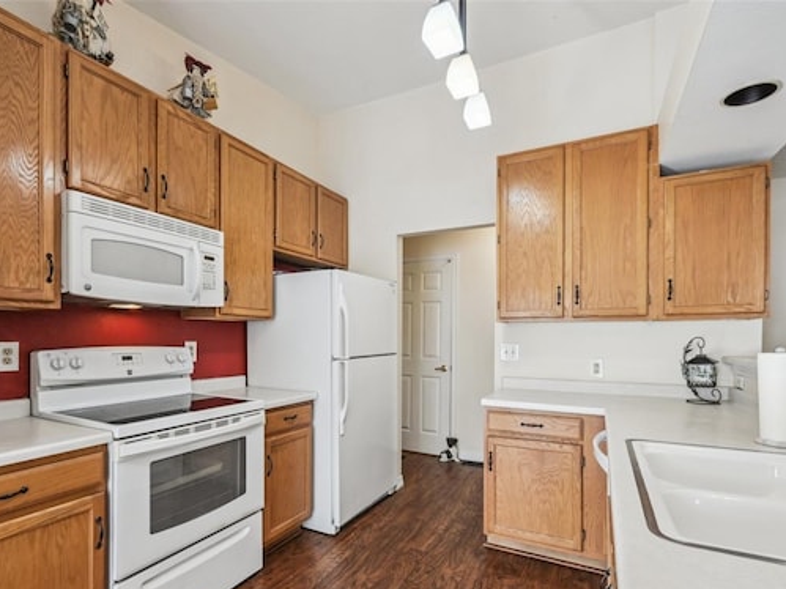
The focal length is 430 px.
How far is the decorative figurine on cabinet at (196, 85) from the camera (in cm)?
241.8
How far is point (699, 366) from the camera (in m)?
2.271
